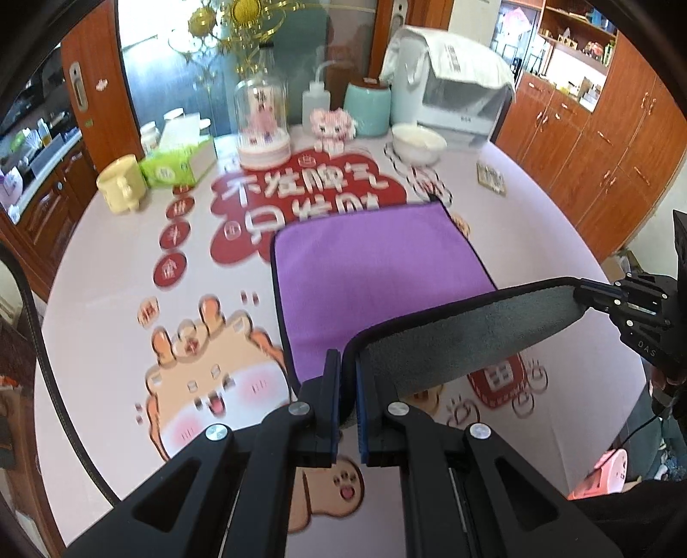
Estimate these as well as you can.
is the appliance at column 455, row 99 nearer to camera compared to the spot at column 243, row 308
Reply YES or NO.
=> NO
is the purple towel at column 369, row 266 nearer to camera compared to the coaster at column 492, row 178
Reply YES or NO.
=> YES
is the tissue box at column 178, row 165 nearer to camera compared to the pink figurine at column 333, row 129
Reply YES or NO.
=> YES
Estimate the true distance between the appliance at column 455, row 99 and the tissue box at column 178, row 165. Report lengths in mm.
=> The distance is about 583 millimetres.
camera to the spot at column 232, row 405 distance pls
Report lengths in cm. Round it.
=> I'd say 23 centimetres.
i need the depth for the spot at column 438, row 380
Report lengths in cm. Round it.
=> About 15 centimetres from the camera.
